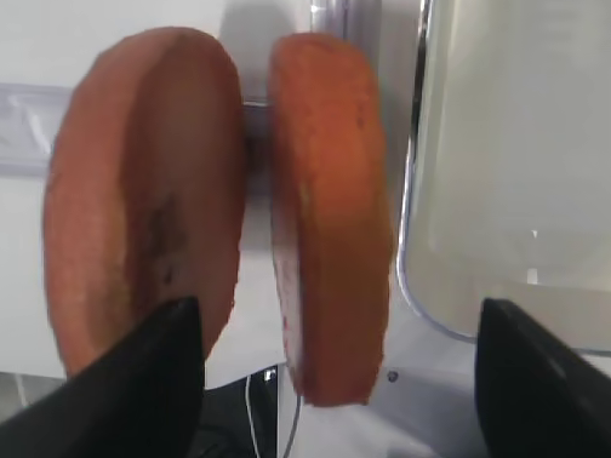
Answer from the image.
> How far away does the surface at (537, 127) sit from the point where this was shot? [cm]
19.1 cm.
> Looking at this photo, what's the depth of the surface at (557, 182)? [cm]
19.8 cm.
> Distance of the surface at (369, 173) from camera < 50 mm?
No.
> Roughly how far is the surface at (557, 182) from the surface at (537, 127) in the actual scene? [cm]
2.1 cm.
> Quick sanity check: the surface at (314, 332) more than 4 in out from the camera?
Yes.
